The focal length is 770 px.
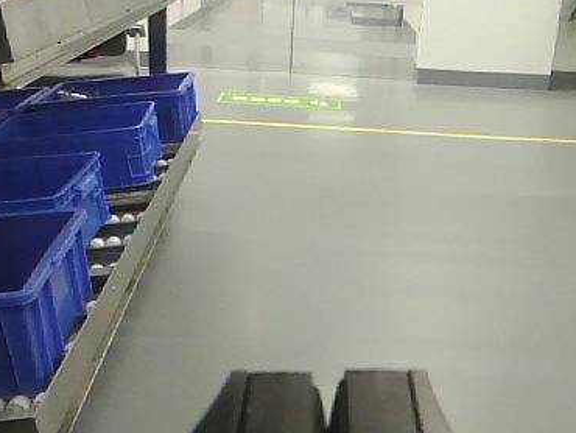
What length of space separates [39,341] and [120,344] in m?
0.856

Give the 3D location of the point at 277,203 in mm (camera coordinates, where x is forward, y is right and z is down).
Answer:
(2965, -37, -51)

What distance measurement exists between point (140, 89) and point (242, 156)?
0.957 meters

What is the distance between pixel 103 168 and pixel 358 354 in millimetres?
813

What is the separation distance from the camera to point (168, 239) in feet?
8.529

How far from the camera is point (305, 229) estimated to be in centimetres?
271.6

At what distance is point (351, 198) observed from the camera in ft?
10.021

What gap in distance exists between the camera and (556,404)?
5.874 ft

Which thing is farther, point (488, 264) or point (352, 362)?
point (488, 264)

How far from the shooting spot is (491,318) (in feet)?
7.072

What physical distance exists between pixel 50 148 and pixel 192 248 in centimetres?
70.1

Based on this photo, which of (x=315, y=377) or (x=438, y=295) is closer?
(x=315, y=377)

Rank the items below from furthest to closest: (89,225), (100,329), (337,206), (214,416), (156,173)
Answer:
(337,206) → (156,173) → (89,225) → (100,329) → (214,416)

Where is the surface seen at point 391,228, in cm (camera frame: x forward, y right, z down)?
(276.3, 38.0, 4.3)

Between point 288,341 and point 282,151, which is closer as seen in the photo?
point 288,341

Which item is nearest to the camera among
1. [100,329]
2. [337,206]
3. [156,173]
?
[100,329]

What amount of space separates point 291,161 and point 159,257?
3.871 ft

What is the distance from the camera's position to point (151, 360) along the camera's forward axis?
189.5 cm

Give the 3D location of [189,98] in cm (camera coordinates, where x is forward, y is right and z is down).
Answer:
(254.0, -32.7, -39.2)

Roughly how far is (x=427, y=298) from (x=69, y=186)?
1159mm

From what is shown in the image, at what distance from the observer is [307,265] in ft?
7.990

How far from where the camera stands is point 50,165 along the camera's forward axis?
1.704 meters

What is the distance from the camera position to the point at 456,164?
3.560m
